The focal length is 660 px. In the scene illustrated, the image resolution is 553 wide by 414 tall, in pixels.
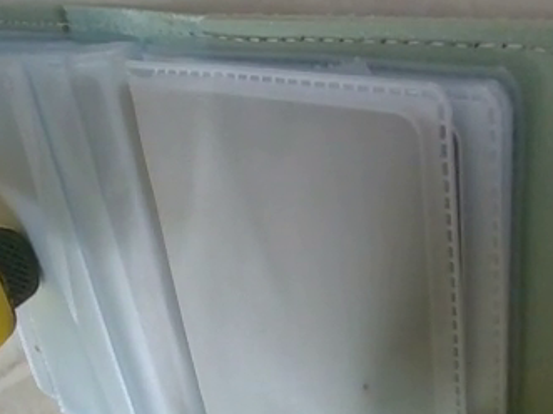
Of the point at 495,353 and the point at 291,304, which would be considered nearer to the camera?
the point at 495,353

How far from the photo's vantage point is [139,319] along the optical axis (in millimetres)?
143

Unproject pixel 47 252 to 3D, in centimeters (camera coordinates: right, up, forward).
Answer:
(-5.2, -1.1, 16.0)

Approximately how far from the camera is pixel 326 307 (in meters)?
0.101

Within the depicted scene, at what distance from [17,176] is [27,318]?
0.155ft

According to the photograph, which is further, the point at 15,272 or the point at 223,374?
the point at 15,272

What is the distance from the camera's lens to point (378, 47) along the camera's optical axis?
0.083 m

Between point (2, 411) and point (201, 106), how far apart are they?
0.212 m

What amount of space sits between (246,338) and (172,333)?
23mm

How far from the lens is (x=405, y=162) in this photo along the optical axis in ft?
0.267

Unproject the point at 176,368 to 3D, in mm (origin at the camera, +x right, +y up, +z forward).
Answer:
(-21, -34, 140)

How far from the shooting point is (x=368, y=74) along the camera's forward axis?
0.082 metres

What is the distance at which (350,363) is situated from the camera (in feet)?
0.335

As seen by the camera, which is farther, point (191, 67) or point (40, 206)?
point (40, 206)

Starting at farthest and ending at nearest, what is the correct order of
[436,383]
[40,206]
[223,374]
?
[40,206] → [223,374] → [436,383]

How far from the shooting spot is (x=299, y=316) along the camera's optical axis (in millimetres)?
106

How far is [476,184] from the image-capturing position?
76 millimetres

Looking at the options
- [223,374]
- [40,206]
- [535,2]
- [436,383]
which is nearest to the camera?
[535,2]

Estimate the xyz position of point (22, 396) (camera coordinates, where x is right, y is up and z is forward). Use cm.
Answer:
(-8.9, -6.7, 24.2)

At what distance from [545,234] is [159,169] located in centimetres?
6.8

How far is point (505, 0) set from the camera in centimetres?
7.0

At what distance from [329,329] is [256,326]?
0.017 metres
